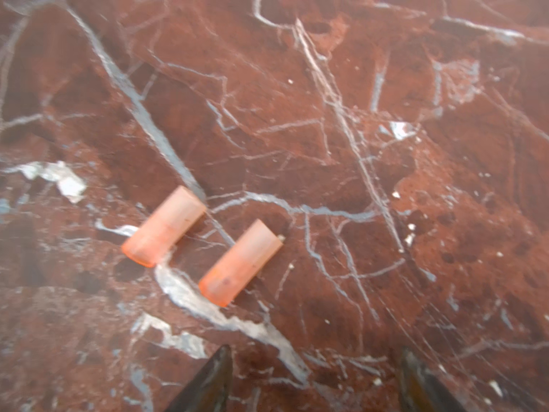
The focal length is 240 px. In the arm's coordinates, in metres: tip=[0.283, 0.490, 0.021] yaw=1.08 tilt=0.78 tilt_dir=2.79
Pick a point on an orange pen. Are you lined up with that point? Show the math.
Orange pen: at (181, 209)
Spot straight below the gripper: (310, 352)
Offset right in the image ≈ -0.059 m
Offset up in the image ≈ 0.057 m
Image right, in the arm's axes = (cos(yaw), sin(yaw)) = (cos(1.08), sin(1.08)) = (0.471, 0.882)
Image up, in the arm's axes = (-sin(yaw), cos(yaw)) = (-0.882, 0.471)
Move = offset right * image right + offset up * image up = -0.059 * (0.471, 0.882) + 0.057 * (-0.882, 0.471) = (-0.078, -0.025) m
Goal = tip + move = (0.283, 0.490) + (-0.078, -0.025) = (0.205, 0.465) m
Length of the move = sqrt((-0.078)^2 + (-0.025)^2) = 0.082 m
Lined up (within 0.02 m)? 0.082 >= 0.02, so no
